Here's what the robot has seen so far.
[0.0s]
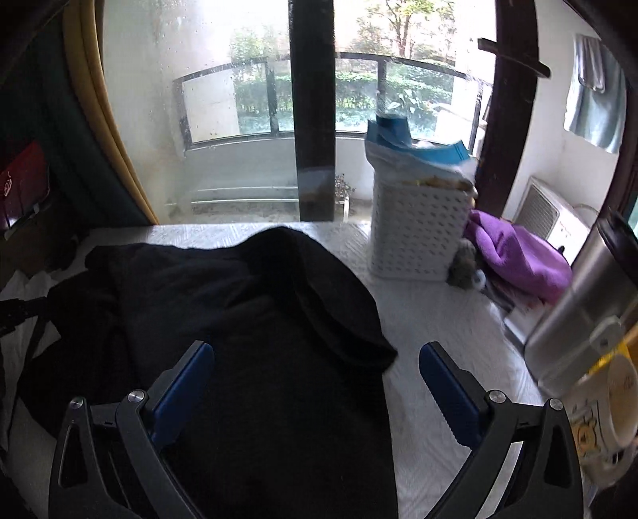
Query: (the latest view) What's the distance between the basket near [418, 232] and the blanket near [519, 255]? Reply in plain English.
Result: They're about 121 millimetres apart.
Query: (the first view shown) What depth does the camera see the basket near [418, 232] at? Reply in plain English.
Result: I'd estimate 225 millimetres.
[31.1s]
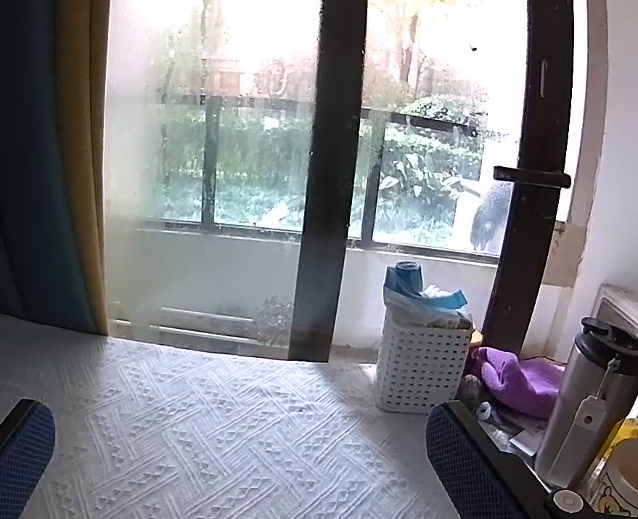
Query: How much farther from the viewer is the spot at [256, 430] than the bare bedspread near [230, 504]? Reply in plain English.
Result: 99 millimetres.
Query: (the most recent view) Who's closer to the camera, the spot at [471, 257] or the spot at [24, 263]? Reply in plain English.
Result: The spot at [24, 263] sits closer.
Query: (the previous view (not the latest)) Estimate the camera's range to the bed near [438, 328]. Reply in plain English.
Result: It's 222 millimetres away.
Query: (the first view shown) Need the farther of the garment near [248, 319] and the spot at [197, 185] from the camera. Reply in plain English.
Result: I think the spot at [197, 185].
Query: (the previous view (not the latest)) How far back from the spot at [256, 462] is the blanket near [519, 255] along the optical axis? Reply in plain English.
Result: About 70 millimetres further away.
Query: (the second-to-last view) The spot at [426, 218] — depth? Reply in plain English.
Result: Around 213 millimetres.
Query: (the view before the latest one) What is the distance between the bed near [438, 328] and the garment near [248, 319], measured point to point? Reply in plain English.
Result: I'd say 188 millimetres.
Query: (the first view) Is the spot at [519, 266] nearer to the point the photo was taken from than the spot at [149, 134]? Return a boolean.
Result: True
